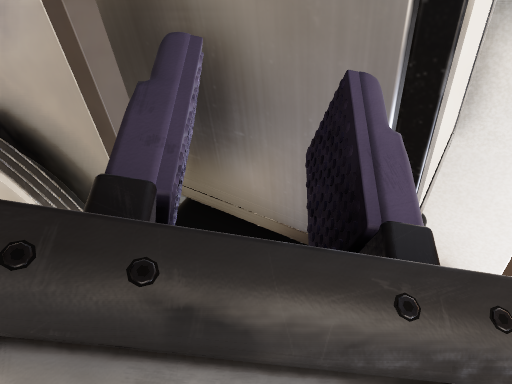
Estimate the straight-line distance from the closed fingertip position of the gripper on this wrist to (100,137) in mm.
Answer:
184

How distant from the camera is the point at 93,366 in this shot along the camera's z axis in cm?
5.4

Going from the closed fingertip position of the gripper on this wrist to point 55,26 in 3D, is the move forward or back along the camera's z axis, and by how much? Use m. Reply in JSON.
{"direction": "forward", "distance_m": 0.096}

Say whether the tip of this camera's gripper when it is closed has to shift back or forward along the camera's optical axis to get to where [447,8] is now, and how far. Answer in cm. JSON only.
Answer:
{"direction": "forward", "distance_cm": 13.0}

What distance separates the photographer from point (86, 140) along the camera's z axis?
291 millimetres

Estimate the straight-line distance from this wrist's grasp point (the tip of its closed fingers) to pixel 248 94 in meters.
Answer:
0.270

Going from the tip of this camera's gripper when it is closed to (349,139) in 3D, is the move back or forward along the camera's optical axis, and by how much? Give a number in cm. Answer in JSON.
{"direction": "back", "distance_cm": 2.3}

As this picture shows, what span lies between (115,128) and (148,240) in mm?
217

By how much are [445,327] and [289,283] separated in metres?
0.027

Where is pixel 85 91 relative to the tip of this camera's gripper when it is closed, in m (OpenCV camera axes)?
(-0.105, -0.033, 0.122)

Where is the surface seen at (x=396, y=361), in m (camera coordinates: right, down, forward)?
(0.021, 0.026, 0.063)

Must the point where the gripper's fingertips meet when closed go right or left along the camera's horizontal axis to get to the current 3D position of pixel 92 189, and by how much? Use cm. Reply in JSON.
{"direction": "left", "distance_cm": 3.1}

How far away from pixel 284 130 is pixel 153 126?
0.316 m

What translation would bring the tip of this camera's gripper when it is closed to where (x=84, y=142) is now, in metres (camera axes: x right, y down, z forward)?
(-0.124, -0.008, 0.166)

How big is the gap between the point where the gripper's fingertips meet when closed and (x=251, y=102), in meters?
0.273

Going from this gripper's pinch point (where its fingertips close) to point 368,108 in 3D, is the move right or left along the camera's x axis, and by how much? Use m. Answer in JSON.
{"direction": "right", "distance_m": 0.027}

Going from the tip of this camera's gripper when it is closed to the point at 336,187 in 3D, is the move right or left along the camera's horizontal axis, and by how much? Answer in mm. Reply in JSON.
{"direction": "right", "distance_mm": 19}

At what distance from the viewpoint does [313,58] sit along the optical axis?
329 millimetres

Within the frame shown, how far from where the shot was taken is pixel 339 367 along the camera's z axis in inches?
2.43

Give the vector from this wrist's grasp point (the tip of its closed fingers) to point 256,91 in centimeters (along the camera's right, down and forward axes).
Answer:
(-0.1, -6.5, 25.4)
